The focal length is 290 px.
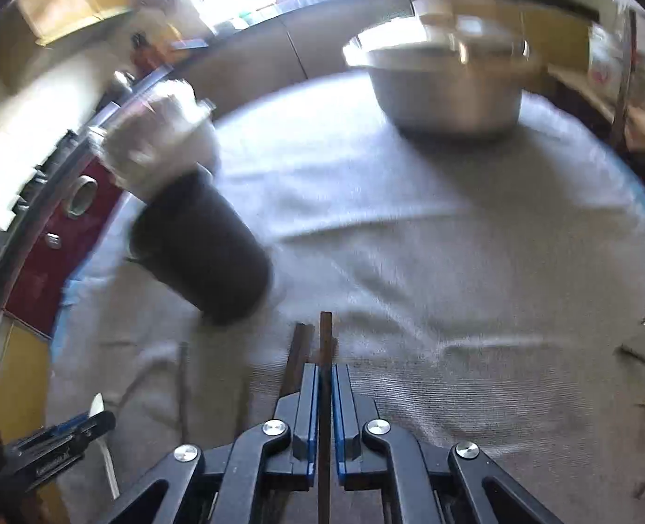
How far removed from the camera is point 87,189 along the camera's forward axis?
0.472 m

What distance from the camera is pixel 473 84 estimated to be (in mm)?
203

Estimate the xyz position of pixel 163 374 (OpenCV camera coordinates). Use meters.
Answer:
(-0.144, 0.097, 0.215)

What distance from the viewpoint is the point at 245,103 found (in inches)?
37.30

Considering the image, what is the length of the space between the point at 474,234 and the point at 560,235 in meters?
0.079

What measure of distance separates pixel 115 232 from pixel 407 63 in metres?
0.513

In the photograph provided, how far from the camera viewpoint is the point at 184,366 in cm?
21.2

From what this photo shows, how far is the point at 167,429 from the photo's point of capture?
18.1 centimetres

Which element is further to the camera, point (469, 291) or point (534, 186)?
point (534, 186)

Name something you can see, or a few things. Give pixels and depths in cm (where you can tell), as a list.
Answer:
- black cup [199,257]: 17.2 cm
- dark chopstick [326,340]

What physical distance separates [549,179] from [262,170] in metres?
0.325

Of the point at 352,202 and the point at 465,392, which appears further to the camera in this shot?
the point at 352,202

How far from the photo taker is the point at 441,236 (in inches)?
8.13

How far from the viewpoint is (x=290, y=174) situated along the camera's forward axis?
316 millimetres

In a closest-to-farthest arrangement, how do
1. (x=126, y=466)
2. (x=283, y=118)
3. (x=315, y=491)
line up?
(x=315, y=491)
(x=126, y=466)
(x=283, y=118)

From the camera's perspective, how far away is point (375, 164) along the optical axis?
279 millimetres

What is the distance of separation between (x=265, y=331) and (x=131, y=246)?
0.117 meters

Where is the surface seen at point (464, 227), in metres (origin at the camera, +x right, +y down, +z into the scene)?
(0.110, -0.029, 0.205)
